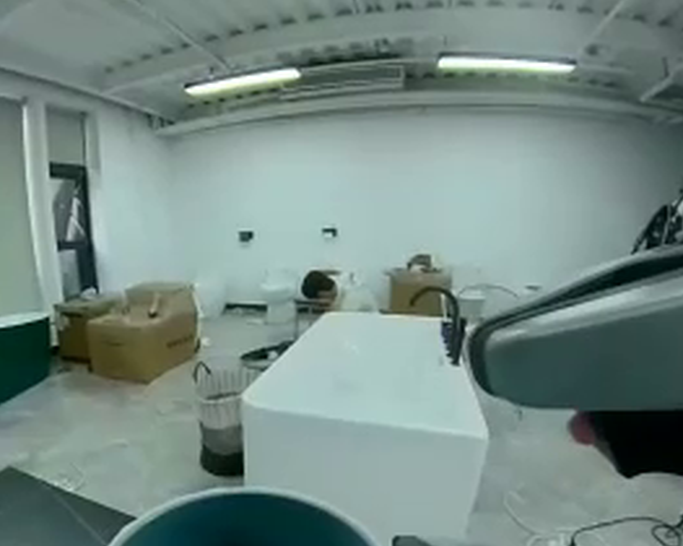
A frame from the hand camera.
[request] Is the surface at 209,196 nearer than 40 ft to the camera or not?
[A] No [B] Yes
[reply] [B]
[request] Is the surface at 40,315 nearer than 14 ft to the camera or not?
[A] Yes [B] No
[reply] [A]
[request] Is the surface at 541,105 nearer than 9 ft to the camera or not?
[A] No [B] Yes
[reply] [A]
